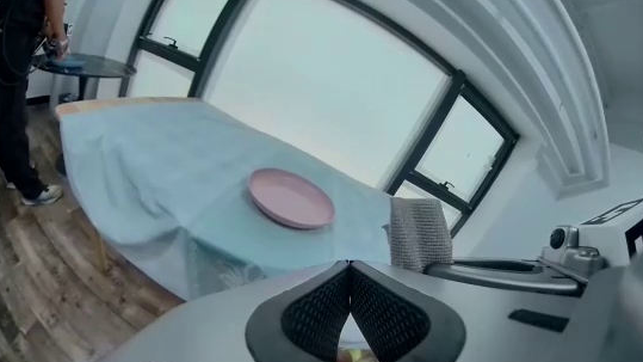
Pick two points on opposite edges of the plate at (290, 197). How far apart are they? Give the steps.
Real size ~ 24.5 cm
Edge pixels: (248, 182), (333, 219)
Size in the image = sqrt((333 - 248)**2 + (219 - 182)**2) = 93 px
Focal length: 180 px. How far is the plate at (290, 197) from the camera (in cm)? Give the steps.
Depth = focal length * real size / size in the image = 180 * 24.5 / 93 = 47.4 cm
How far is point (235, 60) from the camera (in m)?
1.07
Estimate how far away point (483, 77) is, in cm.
101.6
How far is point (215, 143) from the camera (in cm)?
51.3
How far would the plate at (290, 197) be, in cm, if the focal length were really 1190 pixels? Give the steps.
Depth = focal length * real size / size in the image = 1190 * 24.5 / 93 = 313.5 cm
